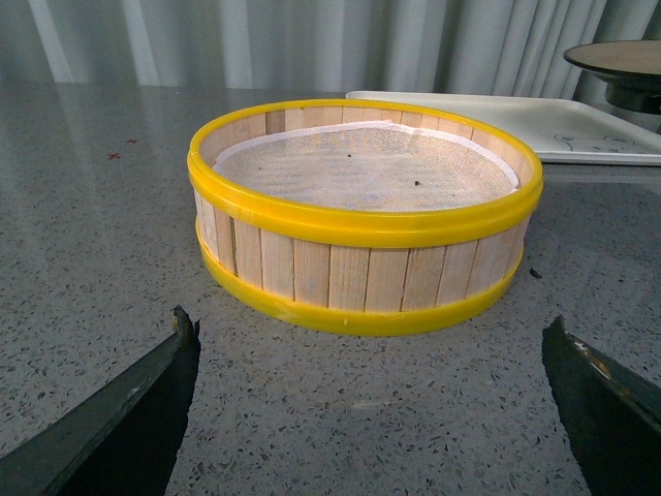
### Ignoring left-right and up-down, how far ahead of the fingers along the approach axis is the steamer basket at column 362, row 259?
8.2 cm.

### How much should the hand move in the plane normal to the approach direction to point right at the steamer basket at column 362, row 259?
0.6 cm to the right / 2.6 cm down.

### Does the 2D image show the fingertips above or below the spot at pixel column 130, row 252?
Below.

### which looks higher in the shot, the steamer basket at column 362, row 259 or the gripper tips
The steamer basket at column 362, row 259.

